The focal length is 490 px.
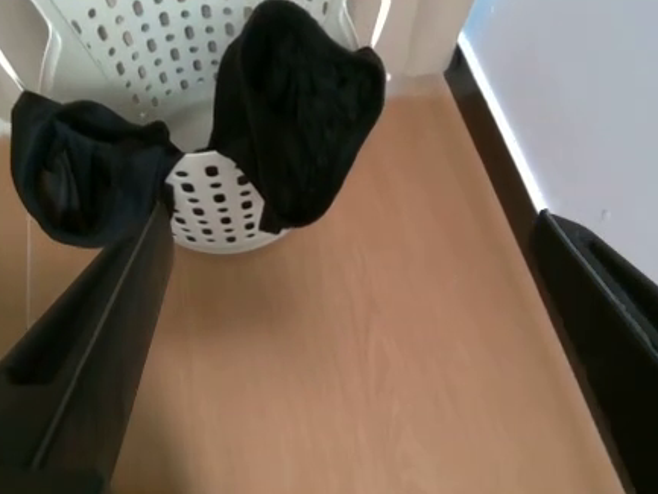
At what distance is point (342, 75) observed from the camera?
0.51 m

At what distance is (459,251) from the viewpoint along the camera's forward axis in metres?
0.86

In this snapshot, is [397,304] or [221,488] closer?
[221,488]

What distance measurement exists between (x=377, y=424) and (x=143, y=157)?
19.50 inches

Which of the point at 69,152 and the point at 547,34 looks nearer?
the point at 69,152

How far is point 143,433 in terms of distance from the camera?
27.70 inches

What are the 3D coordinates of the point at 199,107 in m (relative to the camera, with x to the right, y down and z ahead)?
(-0.241, -0.262, 0.920)

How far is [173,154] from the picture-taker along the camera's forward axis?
522 millimetres

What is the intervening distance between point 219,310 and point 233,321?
0.03m

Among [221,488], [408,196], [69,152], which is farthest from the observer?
[408,196]

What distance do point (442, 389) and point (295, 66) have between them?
1.693 feet

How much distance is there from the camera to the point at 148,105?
0.86 metres

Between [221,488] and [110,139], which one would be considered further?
[221,488]

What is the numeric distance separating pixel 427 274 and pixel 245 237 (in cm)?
31.2

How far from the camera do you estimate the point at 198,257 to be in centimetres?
82.6

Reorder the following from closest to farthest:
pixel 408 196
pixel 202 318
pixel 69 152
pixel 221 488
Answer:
1. pixel 69 152
2. pixel 221 488
3. pixel 202 318
4. pixel 408 196

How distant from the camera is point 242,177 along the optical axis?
0.60 metres

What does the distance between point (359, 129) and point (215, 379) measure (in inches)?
17.77

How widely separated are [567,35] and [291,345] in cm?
58.9

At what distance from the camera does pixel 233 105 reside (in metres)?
0.55

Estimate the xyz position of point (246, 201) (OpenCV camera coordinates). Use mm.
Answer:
(-106, -60, 641)

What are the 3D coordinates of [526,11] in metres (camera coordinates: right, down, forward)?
(0.295, -0.352, 0.742)

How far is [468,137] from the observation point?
0.96m
